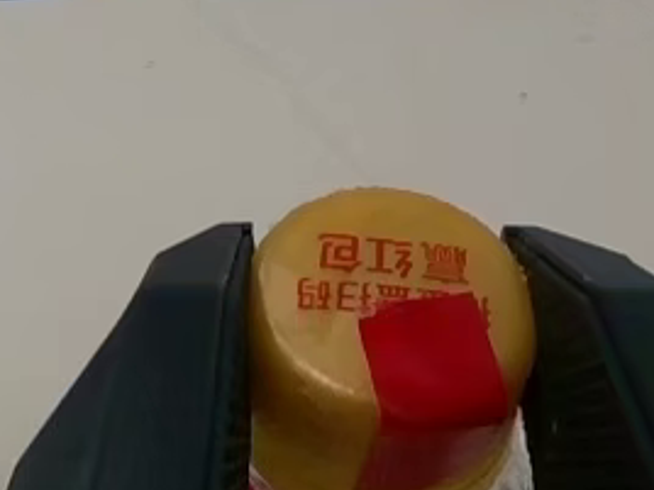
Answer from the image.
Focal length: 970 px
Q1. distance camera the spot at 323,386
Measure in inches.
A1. ~3.1 inches

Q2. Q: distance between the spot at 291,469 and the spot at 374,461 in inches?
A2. ~0.3 inches

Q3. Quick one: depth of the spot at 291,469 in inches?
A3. ~3.4 inches

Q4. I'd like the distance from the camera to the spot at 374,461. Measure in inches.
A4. ~3.3 inches

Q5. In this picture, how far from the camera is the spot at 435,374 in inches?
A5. ~3.2 inches

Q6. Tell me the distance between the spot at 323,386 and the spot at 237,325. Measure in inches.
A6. ~0.3 inches

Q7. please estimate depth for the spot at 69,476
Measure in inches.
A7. ~2.5 inches

